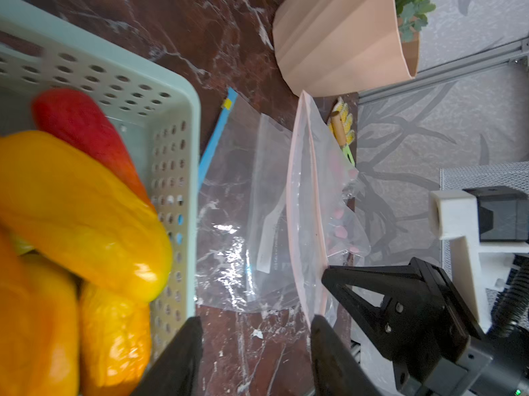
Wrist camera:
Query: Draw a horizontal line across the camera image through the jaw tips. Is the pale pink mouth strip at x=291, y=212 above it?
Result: Yes
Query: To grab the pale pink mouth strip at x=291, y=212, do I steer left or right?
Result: Right
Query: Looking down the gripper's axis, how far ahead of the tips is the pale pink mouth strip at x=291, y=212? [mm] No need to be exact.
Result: Around 125 mm
